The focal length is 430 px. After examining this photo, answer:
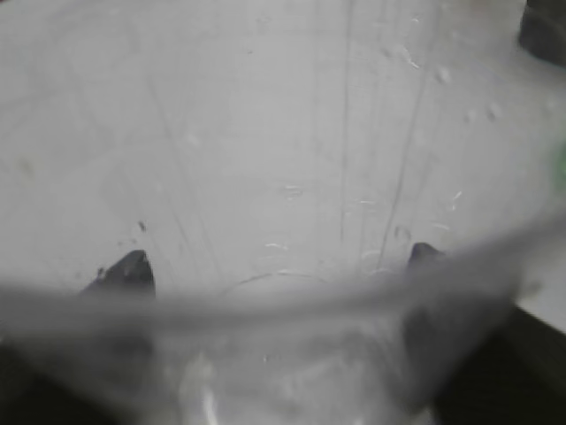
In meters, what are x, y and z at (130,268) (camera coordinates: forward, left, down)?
(0.107, 0.038, 0.018)

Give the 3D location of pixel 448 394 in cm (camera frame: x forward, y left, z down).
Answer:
(9.7, -3.6, 4.4)

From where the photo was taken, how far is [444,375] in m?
0.10

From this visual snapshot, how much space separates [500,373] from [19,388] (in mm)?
77

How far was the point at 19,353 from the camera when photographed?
0.245 ft

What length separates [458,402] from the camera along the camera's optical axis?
9.3 cm

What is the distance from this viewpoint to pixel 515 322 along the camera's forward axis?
0.08 metres

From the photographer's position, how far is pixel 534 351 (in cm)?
7.3

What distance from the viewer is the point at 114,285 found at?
0.332ft

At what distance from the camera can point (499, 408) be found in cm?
7.6

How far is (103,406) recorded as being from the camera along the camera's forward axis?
9.1 centimetres

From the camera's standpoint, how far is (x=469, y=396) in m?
0.09

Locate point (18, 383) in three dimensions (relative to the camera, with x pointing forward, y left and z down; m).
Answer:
(0.064, 0.039, 0.028)
